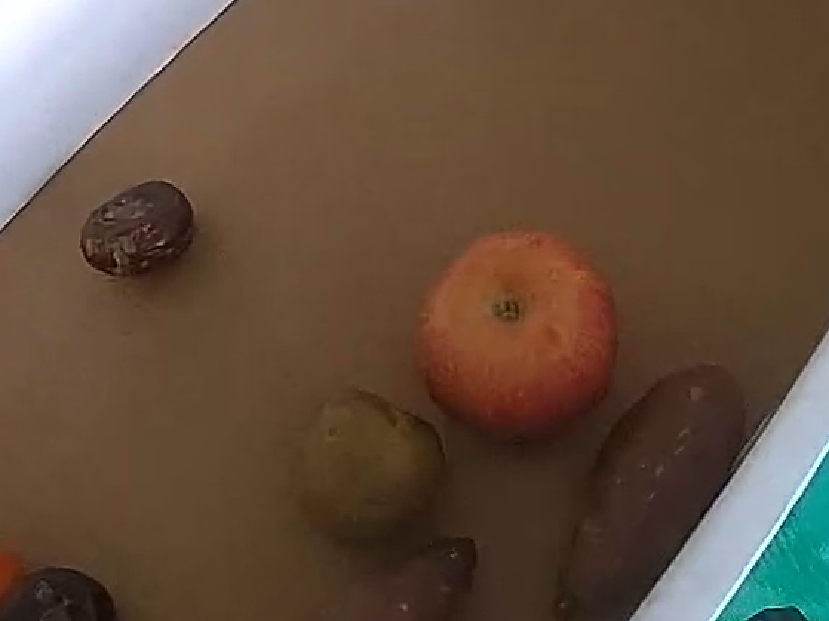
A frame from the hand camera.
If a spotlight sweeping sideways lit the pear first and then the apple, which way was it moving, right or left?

Right

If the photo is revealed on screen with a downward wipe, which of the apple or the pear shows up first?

The apple

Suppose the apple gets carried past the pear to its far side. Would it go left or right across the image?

Left

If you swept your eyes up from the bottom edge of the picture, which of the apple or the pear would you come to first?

The pear

